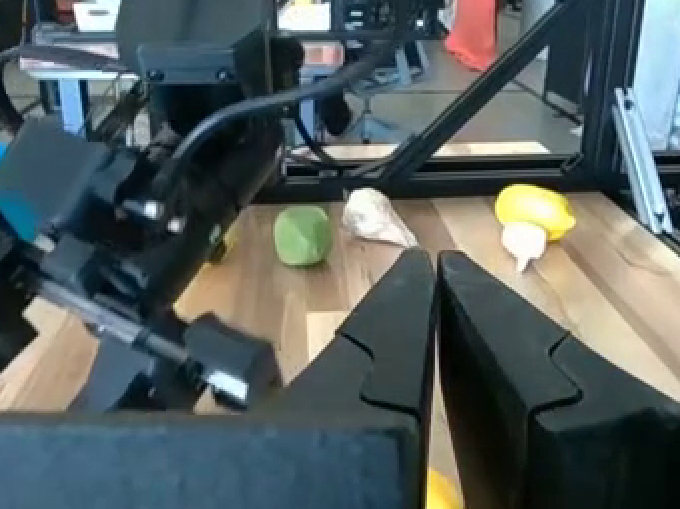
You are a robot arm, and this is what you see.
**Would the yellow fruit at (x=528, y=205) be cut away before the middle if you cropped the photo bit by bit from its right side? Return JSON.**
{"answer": "yes"}

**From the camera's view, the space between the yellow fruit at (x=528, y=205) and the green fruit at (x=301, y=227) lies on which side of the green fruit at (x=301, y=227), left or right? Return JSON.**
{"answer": "right"}

